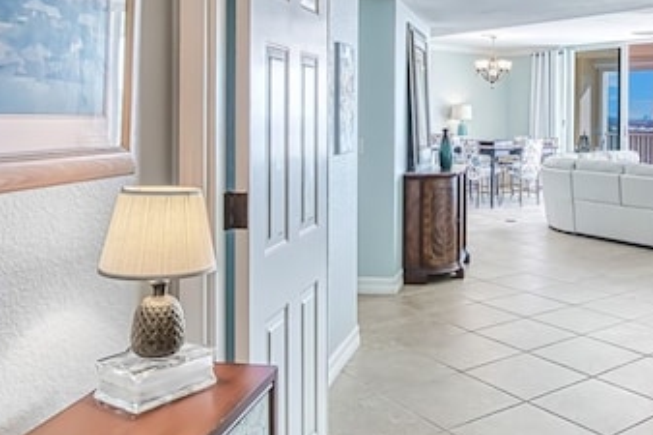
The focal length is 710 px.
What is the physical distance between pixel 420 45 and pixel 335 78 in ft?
8.48

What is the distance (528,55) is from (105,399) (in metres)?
11.9

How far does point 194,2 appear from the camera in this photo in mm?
1971

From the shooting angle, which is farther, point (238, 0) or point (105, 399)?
point (238, 0)

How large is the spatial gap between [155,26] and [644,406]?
2.72 meters

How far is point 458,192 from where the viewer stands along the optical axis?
5855mm

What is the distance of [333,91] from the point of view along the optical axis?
13.0 ft

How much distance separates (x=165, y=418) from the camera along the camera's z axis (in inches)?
57.9

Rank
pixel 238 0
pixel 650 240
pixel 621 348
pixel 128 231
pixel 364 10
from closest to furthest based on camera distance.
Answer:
pixel 128 231
pixel 238 0
pixel 621 348
pixel 364 10
pixel 650 240

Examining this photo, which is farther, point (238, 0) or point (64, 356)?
point (238, 0)

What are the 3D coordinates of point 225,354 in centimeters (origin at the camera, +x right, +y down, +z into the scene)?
(-29, 40, 220)

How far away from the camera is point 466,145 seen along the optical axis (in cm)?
1129

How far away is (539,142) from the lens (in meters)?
10.8

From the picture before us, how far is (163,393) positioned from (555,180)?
697cm

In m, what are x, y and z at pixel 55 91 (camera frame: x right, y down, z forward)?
(-0.53, -0.25, 1.45)

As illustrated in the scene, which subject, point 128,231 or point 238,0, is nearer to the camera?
point 128,231

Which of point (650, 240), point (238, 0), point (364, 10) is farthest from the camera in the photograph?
point (650, 240)

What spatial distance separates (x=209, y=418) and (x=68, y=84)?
2.39 ft

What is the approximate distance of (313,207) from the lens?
2725mm

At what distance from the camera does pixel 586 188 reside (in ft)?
24.2

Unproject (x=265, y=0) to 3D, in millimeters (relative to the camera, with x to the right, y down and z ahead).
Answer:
(-187, -673, 2175)

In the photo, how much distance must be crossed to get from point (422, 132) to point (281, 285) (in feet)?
13.4

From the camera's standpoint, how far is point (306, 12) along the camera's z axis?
2.54m
